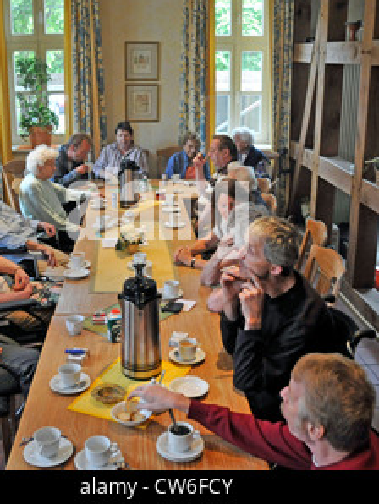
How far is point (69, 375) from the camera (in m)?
2.090
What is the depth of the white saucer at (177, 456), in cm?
173.1
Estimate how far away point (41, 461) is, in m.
1.722
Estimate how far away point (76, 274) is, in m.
3.201
